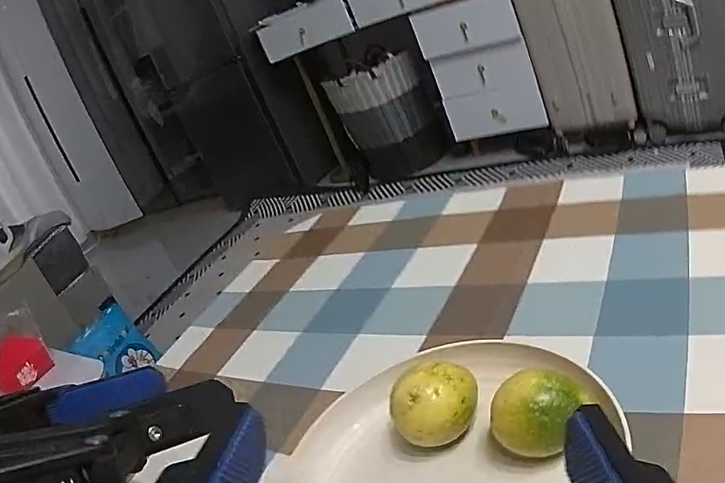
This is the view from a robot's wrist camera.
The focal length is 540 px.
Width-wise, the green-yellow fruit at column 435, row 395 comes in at 5 cm.
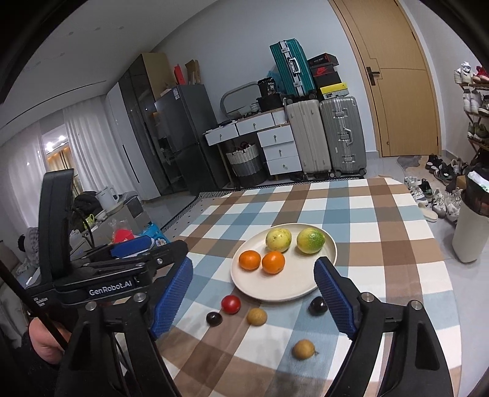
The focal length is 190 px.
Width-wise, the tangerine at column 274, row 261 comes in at 4 cm.
